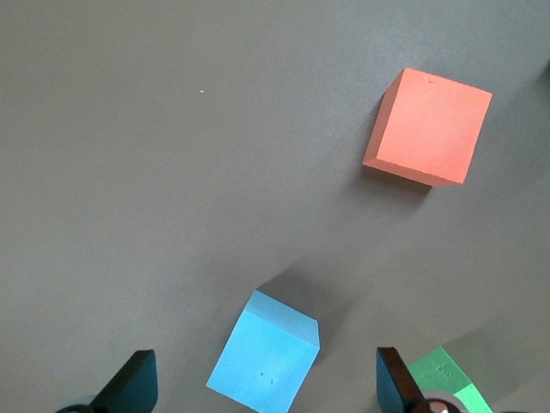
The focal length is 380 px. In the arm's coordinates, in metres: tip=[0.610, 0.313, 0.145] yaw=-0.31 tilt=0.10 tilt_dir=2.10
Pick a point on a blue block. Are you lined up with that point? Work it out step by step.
Blue block: pixel (271, 350)
Going straight down, the gripper lands at: (289, 282)
Error right in the image ≈ -0.010 m
Error up in the image ≈ -0.035 m
Image right, in the arm's axes = (cos(yaw), sin(yaw)) = (cos(-0.31), sin(-0.31)) = (0.952, -0.305)
Image up, in the arm's axes = (-sin(yaw), cos(yaw)) = (0.305, 0.952)
Move = error right * image right + error up * image up = -0.010 * (0.952, -0.305) + (-0.035) * (0.305, 0.952) = (-0.020, -0.030) m
Goal = tip + move = (0.610, 0.313) + (-0.020, -0.030) = (0.590, 0.283) m
Distance to move = sqrt((-0.020)^2 + (-0.030)^2) = 0.036 m
Lined up (within 0.02 m)? 0.036 >= 0.02, so no
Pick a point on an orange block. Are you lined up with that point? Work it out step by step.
Orange block: pixel (431, 115)
Going straight down, the gripper lands at: (289, 282)
Error right in the image ≈ 0.097 m
Error up in the image ≈ 0.121 m
Image right, in the arm's axes = (cos(yaw), sin(yaw)) = (cos(-0.31), sin(-0.31)) = (0.952, -0.305)
Image up, in the arm's axes = (-sin(yaw), cos(yaw)) = (0.305, 0.952)
Move = error right * image right + error up * image up = 0.097 * (0.952, -0.305) + 0.121 * (0.305, 0.952) = (0.129, 0.086) m
Goal = tip + move = (0.610, 0.313) + (0.129, 0.086) = (0.739, 0.399) m
Distance to move = sqrt(0.129^2 + 0.086^2) = 0.155 m
Lined up (within 0.02 m)? 0.155 >= 0.02, so no
